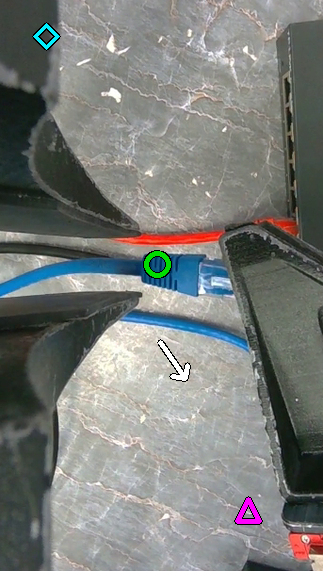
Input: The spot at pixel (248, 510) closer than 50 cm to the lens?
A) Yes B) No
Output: A)
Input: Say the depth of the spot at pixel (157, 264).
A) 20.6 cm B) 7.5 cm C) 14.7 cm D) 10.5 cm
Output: C)
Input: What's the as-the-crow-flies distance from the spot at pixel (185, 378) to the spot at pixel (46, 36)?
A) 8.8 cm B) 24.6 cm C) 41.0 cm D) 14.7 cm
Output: B)
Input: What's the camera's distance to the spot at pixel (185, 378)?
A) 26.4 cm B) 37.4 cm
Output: A)
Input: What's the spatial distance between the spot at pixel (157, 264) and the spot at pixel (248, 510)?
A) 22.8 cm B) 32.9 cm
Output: A)
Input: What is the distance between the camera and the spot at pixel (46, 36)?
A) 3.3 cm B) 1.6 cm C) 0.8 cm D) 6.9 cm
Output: A)
